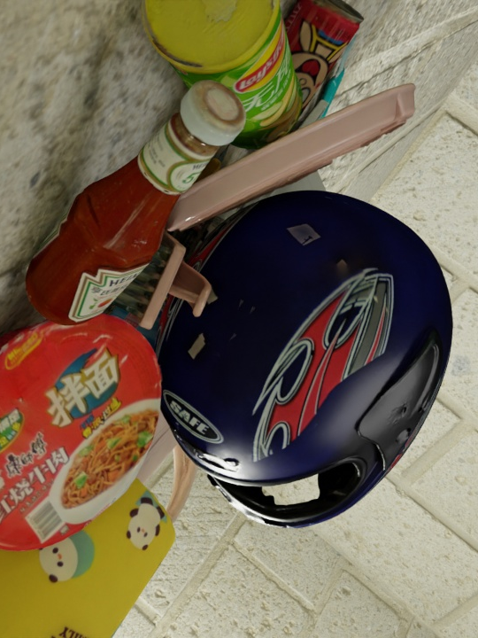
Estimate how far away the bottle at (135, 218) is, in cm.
49.0
